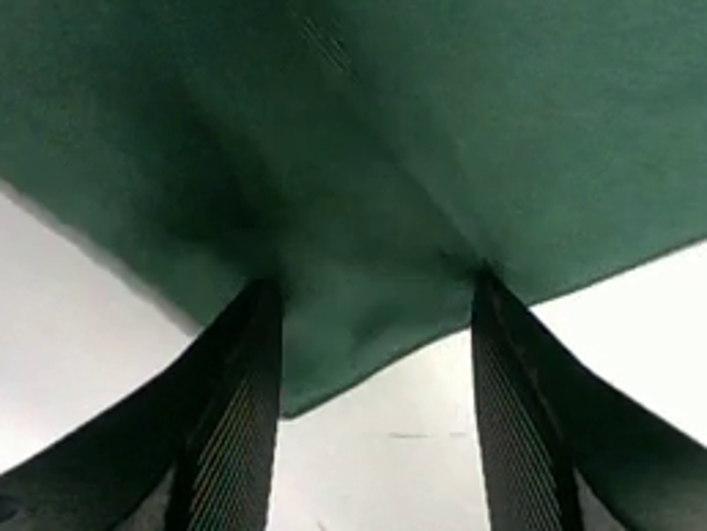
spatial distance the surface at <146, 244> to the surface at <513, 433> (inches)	2.5
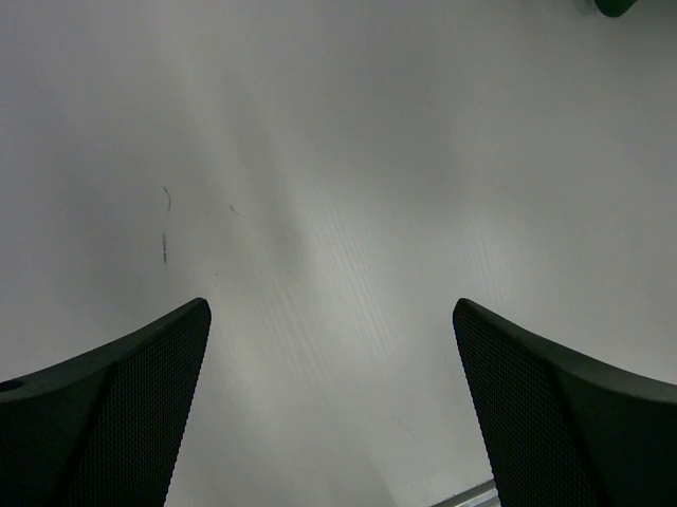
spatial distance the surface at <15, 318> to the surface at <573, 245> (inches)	19.6
